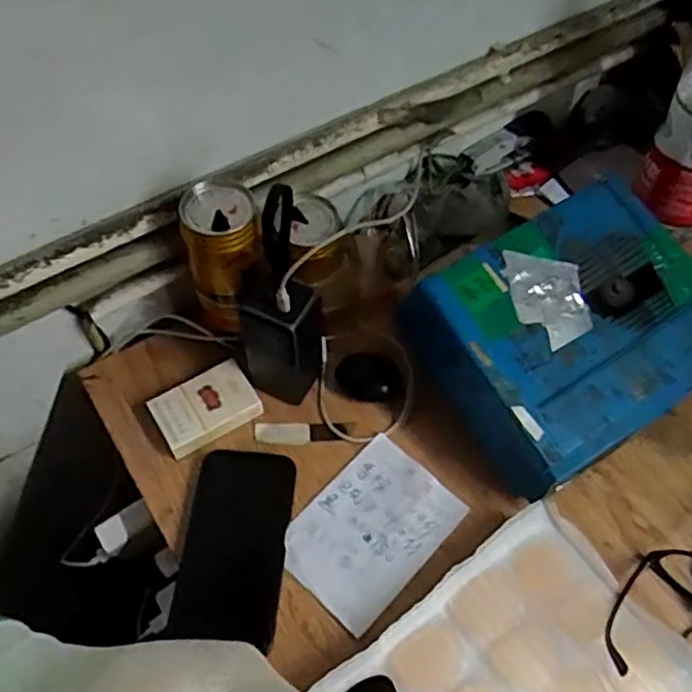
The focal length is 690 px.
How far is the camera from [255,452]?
0.622m

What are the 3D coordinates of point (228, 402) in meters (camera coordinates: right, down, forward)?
(-0.105, 0.051, 0.622)

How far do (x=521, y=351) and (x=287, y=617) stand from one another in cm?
28.2

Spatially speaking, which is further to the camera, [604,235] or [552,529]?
[604,235]

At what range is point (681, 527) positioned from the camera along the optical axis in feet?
1.952

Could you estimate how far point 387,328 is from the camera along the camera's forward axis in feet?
2.322

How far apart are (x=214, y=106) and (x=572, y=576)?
1.544ft

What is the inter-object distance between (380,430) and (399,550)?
0.116 m

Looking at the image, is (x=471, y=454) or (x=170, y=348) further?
(x=170, y=348)

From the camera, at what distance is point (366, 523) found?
23.29 inches

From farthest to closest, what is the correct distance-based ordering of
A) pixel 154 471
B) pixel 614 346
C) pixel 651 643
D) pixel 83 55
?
pixel 154 471 > pixel 614 346 > pixel 651 643 > pixel 83 55

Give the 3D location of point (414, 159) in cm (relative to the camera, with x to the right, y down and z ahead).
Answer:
(7.5, -20.3, 75.2)

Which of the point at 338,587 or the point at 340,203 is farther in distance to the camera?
the point at 340,203

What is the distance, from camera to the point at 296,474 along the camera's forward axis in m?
0.611

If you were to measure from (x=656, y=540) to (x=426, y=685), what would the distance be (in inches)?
9.43

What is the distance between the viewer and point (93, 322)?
2.083 feet

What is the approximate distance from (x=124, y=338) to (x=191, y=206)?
0.655ft

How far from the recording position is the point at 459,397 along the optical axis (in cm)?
58.4

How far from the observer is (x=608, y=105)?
2.821 feet

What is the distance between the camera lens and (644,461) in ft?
2.061

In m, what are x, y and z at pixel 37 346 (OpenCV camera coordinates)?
(-0.285, 0.000, 0.641)

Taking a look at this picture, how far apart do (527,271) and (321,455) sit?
0.792 feet

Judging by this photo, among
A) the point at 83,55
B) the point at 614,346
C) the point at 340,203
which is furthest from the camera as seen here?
the point at 340,203
